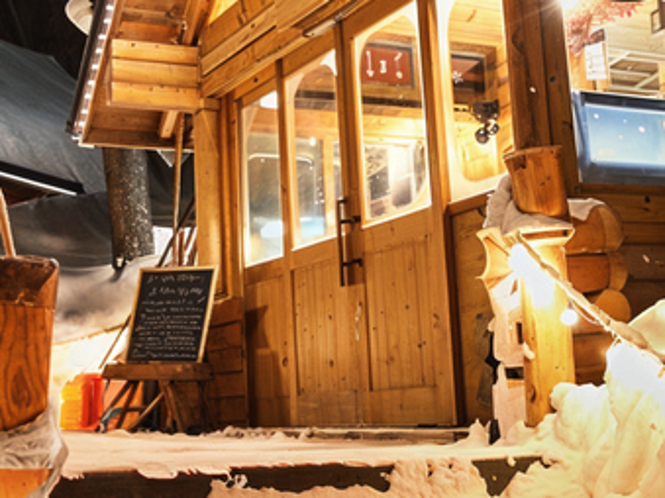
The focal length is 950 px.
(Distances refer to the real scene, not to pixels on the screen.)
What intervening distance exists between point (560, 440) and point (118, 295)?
6.58 m

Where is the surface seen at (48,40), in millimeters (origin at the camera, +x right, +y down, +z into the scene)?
(-7181, -5276, 23128)

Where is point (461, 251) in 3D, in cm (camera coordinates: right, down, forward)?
(79, 1, 611)

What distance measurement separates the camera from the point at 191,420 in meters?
8.31

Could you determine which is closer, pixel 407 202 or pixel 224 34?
pixel 407 202

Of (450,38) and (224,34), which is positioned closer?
(450,38)

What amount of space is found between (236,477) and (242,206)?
5212 millimetres

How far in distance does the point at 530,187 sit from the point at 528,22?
1509 mm

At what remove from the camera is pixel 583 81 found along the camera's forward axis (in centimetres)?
603

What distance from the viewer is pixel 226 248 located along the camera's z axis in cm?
880

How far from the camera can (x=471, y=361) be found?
234 inches

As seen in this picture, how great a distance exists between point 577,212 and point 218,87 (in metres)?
4.88

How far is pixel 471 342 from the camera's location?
19.5 ft

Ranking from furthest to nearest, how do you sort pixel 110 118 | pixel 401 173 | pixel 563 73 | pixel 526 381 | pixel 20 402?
pixel 110 118 > pixel 401 173 > pixel 563 73 > pixel 526 381 > pixel 20 402

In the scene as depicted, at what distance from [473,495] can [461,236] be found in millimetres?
2236

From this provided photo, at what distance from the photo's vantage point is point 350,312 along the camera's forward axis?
280 inches

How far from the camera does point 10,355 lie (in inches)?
78.0

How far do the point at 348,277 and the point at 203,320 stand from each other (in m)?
1.80

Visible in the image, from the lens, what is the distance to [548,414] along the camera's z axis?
15.1 feet

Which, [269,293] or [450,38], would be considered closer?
[450,38]

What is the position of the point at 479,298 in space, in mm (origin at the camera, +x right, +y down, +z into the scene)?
(870, 294, 5925)

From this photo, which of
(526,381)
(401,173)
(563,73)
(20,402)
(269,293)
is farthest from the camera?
(269,293)

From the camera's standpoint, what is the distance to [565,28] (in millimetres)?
5836
